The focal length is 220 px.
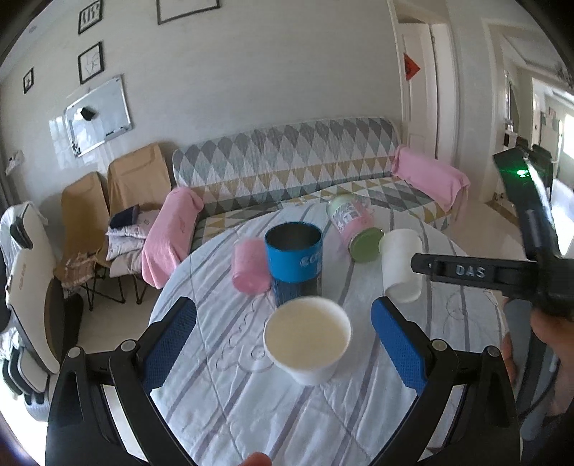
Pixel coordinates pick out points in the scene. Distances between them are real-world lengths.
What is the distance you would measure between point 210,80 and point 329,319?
1.469m

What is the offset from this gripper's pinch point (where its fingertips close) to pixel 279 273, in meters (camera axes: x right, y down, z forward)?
(-0.002, 0.006, 0.108)

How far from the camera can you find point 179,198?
1.069m

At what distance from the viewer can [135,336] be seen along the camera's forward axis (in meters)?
1.017

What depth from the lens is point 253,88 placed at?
1.179 m

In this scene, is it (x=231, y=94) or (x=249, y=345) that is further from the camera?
(x=231, y=94)

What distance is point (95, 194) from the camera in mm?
1151

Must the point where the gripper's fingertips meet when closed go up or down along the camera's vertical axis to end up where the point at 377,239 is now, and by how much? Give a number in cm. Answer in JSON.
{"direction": "up", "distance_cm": 2.9}

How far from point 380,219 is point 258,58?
132.5 cm

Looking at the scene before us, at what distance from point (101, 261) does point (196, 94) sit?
3.851 feet

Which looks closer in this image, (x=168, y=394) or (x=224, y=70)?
(x=168, y=394)

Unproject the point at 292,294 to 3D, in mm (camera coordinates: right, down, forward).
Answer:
(12, 67, 249)

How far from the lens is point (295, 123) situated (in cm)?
130.7

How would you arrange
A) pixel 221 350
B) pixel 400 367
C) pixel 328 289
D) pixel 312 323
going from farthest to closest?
1. pixel 328 289
2. pixel 221 350
3. pixel 312 323
4. pixel 400 367

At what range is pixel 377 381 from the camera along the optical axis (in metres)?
0.181

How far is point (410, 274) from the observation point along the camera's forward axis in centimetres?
23.5

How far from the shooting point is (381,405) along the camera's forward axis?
157 mm

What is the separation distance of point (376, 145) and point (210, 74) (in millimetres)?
1194

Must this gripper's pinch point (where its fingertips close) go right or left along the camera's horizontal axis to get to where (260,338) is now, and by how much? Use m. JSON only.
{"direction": "left", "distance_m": 0.027}

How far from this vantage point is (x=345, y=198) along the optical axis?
14.94 inches

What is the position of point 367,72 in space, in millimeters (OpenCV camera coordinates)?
(647, -1237, 1234)

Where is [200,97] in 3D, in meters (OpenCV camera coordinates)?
(-0.514, -0.872, 1.124)

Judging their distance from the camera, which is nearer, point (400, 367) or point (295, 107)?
point (400, 367)

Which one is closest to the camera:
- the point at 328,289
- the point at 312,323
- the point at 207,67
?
the point at 312,323

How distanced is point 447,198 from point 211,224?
1370mm

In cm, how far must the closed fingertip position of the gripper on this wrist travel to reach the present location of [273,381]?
14.3

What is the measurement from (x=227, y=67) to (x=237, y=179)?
2.479 ft
